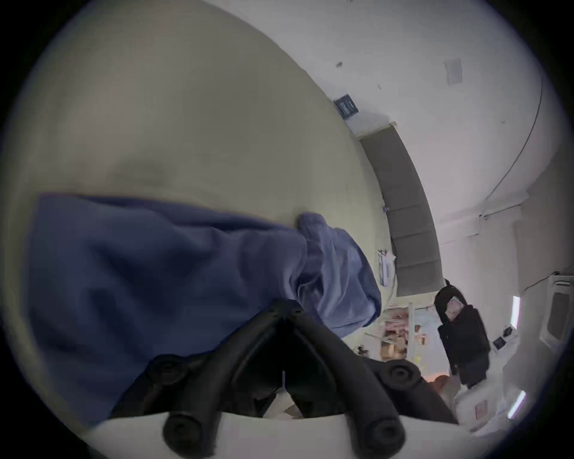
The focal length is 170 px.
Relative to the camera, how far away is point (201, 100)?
141 millimetres

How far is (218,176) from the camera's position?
0.480ft

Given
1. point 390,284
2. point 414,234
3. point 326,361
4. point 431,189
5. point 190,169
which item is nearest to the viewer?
point 326,361

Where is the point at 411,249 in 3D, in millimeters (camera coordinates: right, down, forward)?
(662, 104, 746)

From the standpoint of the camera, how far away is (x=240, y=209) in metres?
0.161

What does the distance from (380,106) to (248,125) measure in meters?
1.209

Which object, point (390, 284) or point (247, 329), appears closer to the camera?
point (247, 329)

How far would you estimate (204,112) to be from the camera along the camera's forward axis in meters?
0.142

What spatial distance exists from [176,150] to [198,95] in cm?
9.2

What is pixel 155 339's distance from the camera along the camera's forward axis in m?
0.077

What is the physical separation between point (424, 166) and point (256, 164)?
2.155 m

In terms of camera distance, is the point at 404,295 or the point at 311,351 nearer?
the point at 311,351

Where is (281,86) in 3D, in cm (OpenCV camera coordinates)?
(-1.4, -35.4, 31.8)

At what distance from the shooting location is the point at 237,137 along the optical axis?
173mm

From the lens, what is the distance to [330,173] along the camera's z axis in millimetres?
369

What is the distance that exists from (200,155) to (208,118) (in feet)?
0.178

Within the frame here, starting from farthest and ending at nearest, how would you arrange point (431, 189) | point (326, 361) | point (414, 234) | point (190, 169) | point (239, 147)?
point (431, 189) > point (414, 234) > point (239, 147) > point (190, 169) > point (326, 361)

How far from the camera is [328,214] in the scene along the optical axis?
30.5 centimetres

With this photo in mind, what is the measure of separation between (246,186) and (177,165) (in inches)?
2.91

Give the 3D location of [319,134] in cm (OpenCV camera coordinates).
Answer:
(8.3, -25.1, 39.1)

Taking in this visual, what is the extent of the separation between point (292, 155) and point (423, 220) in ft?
2.877

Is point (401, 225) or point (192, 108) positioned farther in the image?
point (401, 225)

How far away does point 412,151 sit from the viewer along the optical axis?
1.261 meters
